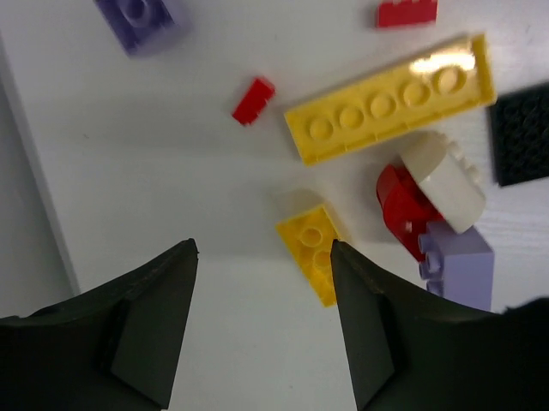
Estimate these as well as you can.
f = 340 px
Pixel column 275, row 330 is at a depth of 24.9 centimeters.
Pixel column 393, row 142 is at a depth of 18.0 centimeters.
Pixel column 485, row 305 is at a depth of 14.1 centimeters.
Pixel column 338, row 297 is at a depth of 13.4 centimeters.
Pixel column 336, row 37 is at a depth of 16.3 centimeters.
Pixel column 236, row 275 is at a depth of 23.4 centimeters.
